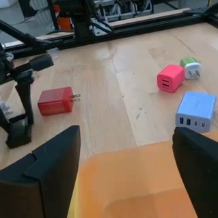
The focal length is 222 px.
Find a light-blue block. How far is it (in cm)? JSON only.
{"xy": [195, 109], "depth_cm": 29.8}
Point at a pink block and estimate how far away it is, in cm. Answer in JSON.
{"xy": [170, 78], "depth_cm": 36.9}
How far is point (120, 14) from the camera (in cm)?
216.2
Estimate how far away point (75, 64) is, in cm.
54.6
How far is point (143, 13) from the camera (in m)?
2.155
